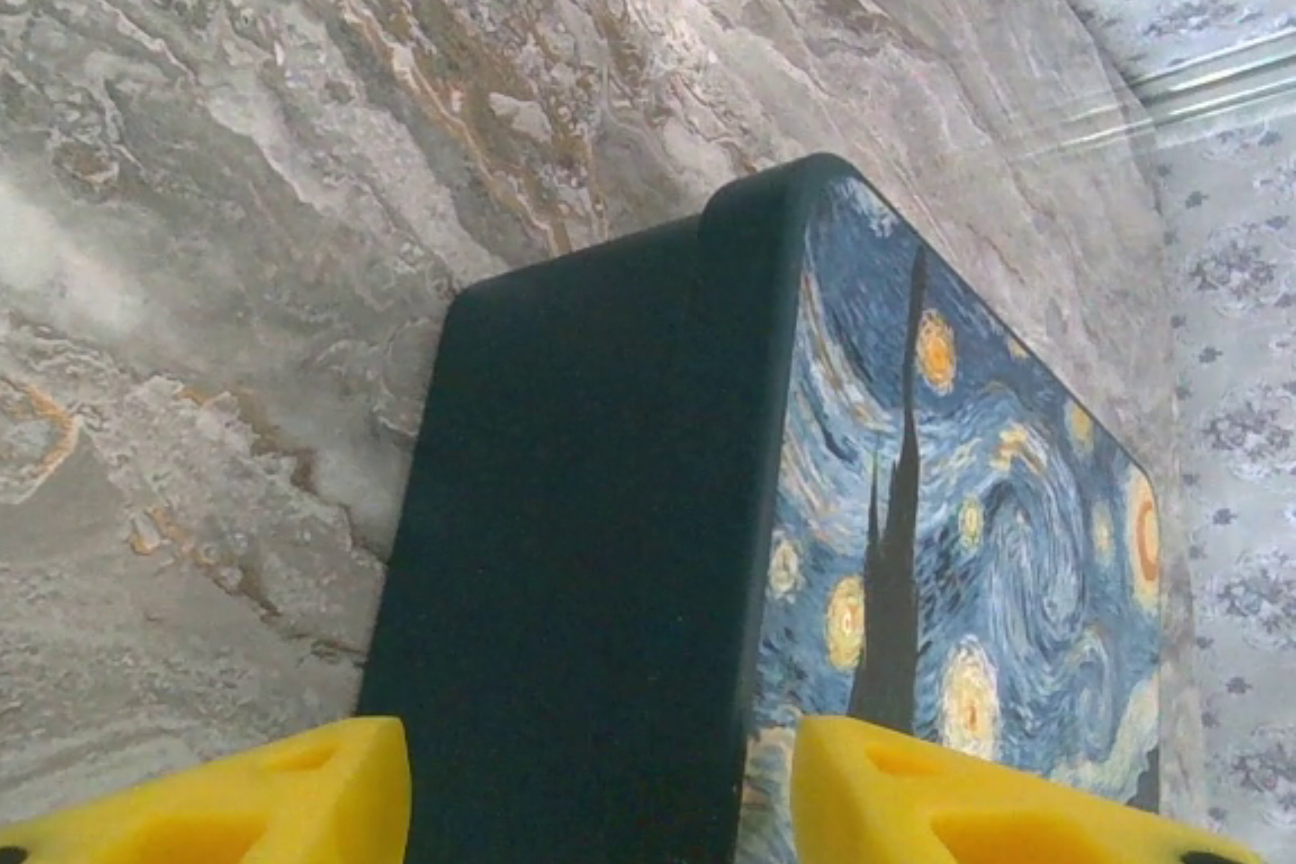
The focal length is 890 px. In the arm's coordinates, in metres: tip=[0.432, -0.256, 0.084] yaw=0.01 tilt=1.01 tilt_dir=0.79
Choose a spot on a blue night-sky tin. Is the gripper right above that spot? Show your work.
Blue night-sky tin: pixel (577, 568)
Spot straight below the gripper: (279, 705)
Error right in the picture ≈ 0.012 m
Error up in the picture ≈ 0.021 m
Picture right, in the arm's axes = (cos(yaw), sin(yaw)) = (cos(0.01), sin(0.01)) = (1.000, 0.010)
Picture up, in the arm's axes = (-sin(yaw), cos(yaw)) = (-0.010, 1.000)
Move = error right * picture right + error up * picture up = 0.012 * (1.000, 0.010) + 0.021 * (-0.010, 1.000) = (0.012, 0.021) m
New position = tip + move = (0.432, -0.256) + (0.012, 0.021) = (0.444, -0.235) m
Length of the move = sqrt(0.012^2 + 0.021^2) = 0.024 m
Lined up (within 0.02 m)? 0.024 >= 0.02, so no
